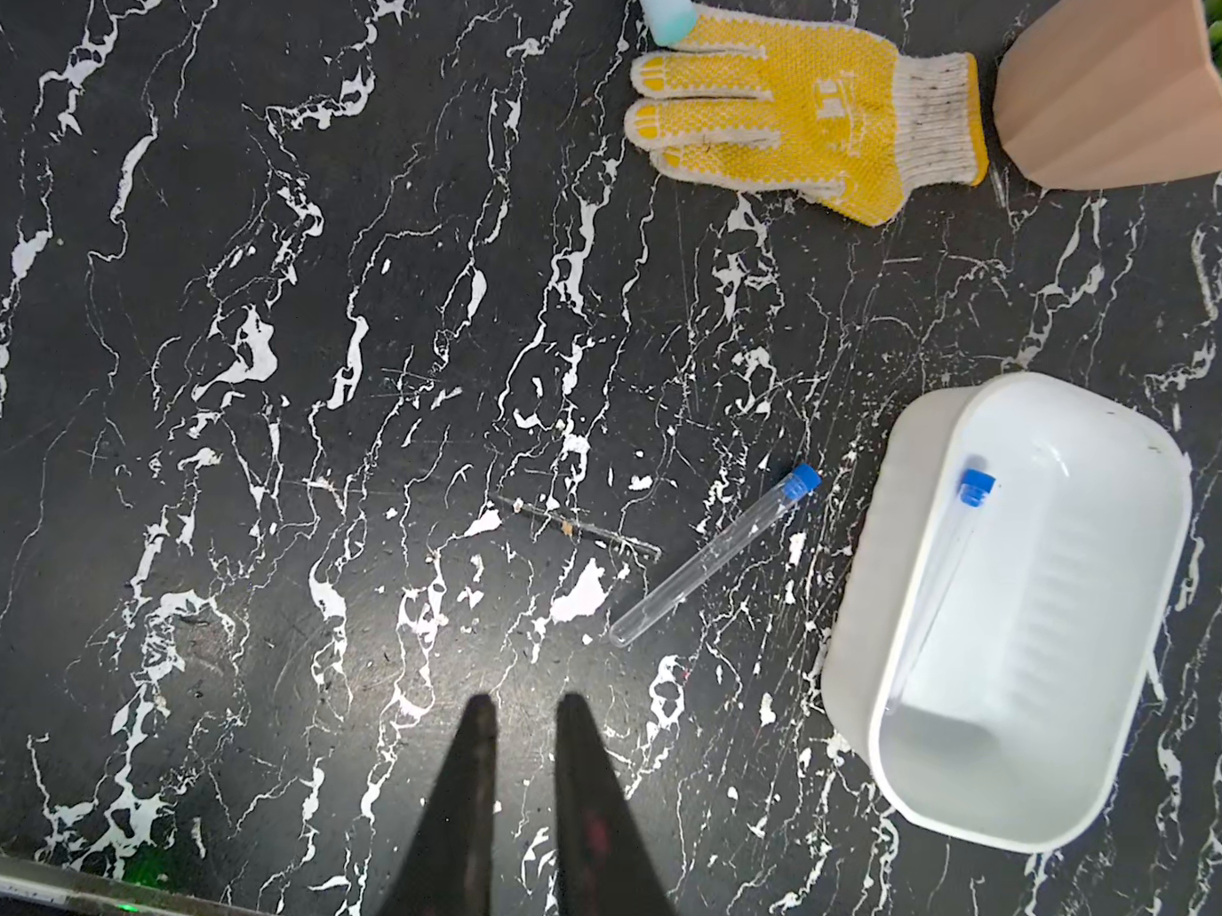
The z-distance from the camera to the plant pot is 31 centimetres.
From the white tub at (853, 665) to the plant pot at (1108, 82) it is 33 centimetres.
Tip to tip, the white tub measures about 25 centimetres.
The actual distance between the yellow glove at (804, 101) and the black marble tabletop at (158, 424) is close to 42 centimetres.
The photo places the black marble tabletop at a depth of 33 centimetres.
